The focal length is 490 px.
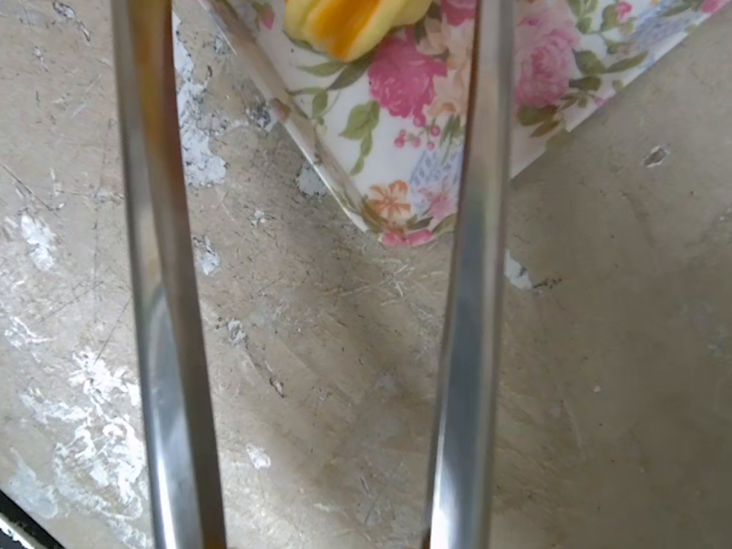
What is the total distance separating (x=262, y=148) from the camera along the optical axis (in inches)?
6.85

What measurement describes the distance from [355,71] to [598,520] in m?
0.185

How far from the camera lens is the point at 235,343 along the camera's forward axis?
0.568ft

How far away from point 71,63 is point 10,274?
0.071 meters

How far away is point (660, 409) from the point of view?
0.668 feet

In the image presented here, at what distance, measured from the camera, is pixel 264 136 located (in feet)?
0.571

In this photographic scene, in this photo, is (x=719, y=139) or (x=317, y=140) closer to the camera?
(x=317, y=140)

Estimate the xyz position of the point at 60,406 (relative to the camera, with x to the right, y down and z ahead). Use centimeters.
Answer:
(-11.0, 4.4, 16.2)

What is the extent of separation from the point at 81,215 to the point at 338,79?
0.100 m

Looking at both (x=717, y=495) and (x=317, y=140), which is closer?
(x=317, y=140)

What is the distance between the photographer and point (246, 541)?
0.175 m

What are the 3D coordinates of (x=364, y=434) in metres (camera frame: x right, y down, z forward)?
(-0.001, 0.056, 0.182)

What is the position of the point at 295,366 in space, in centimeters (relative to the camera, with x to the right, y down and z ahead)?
(-2.7, 3.2, 17.7)

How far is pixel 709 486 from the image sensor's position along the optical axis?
208mm

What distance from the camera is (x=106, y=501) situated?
16.5 centimetres

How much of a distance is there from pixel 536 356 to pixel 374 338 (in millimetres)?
63

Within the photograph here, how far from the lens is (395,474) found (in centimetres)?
18.5

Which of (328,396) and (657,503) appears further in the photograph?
(657,503)

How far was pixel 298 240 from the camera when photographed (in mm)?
177

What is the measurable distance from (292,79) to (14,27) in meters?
0.094

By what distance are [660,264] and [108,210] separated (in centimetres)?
20.6
